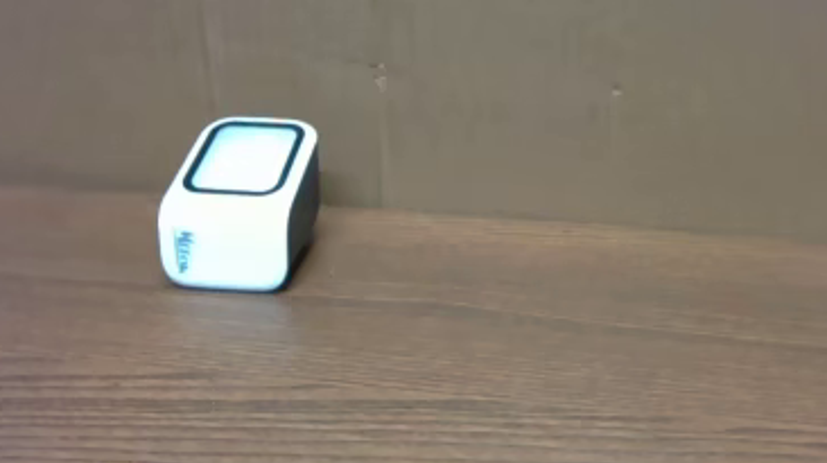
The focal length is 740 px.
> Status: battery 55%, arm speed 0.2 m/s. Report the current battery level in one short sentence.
The battery is at 55%.
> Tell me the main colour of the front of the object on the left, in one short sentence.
The front of the object is mainly white.
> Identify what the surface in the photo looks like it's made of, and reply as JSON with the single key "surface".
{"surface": "brown wood grain"}
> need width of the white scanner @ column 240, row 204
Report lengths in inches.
About 4.1 inches.
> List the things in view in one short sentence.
I can see a boxy white device with a dark-rimmed window, a wood-grain surface and a plain wall behind it.
